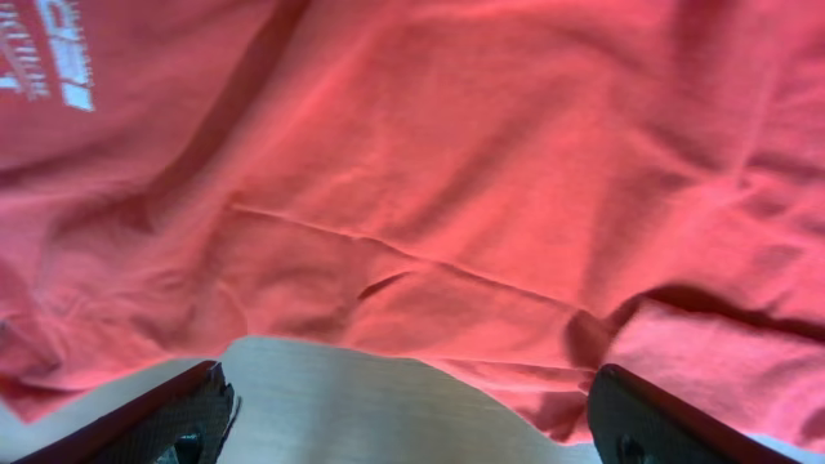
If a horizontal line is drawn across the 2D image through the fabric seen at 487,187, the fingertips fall below it.
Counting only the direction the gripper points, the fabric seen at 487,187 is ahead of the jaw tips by 0.09 m.
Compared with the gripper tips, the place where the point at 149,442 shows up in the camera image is lower.
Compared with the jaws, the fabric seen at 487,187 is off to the right.
